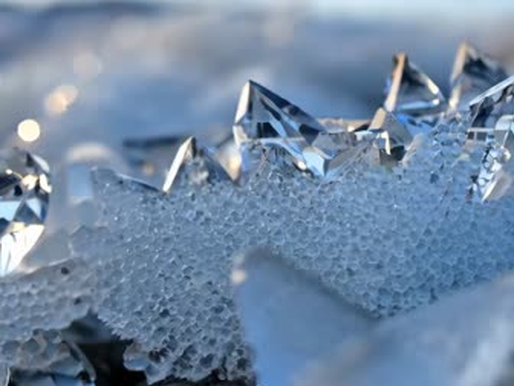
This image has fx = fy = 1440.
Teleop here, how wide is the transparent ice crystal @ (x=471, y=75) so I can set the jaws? 0.8 centimeters
